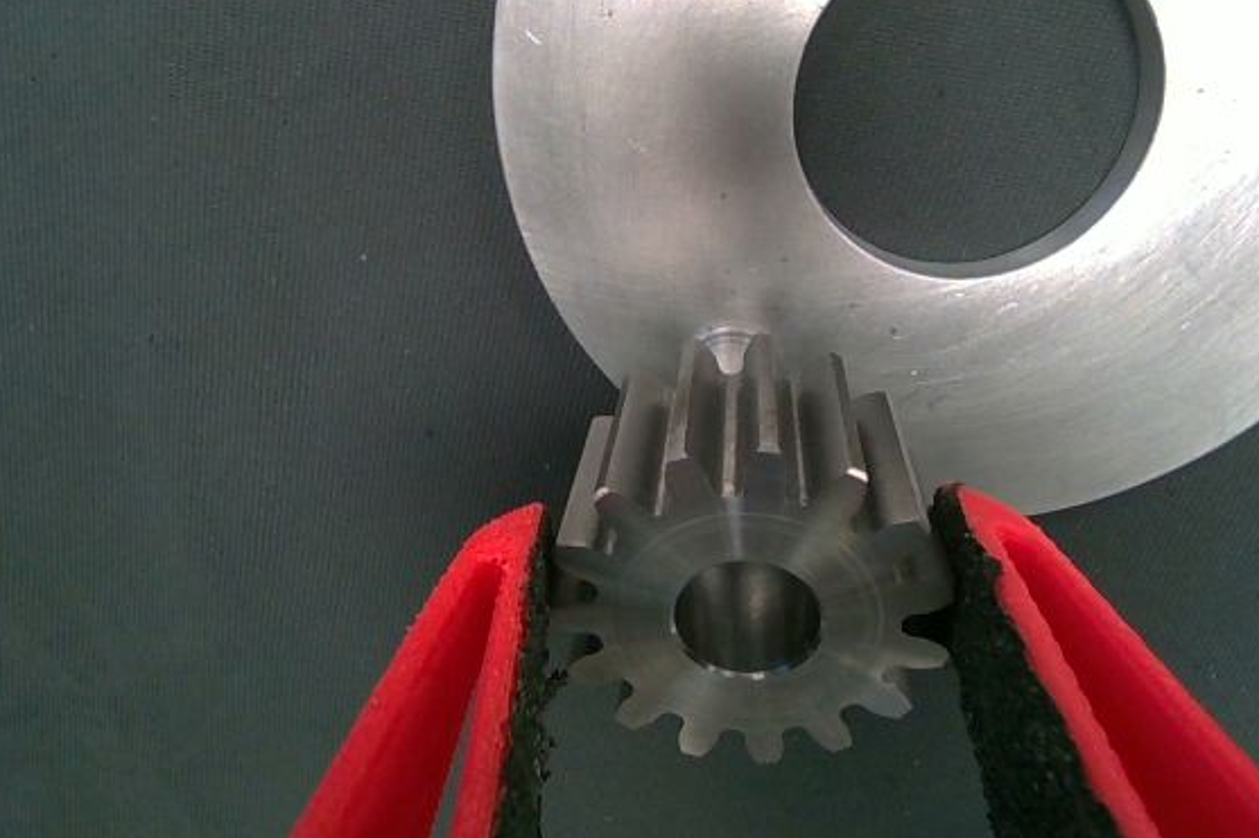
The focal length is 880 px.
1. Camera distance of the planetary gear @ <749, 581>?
Approximately 9.3 centimeters.
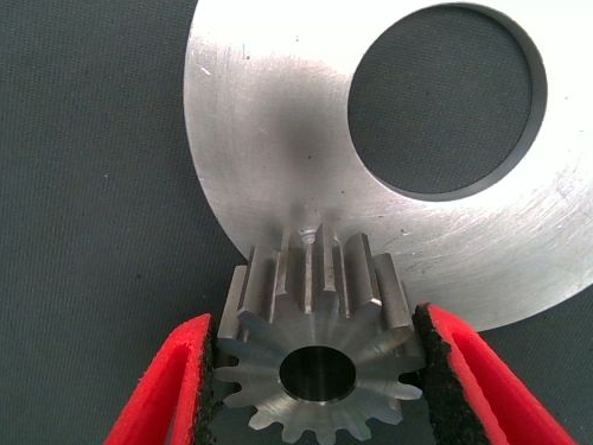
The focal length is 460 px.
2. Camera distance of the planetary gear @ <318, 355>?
Approximately 9.4 centimeters.
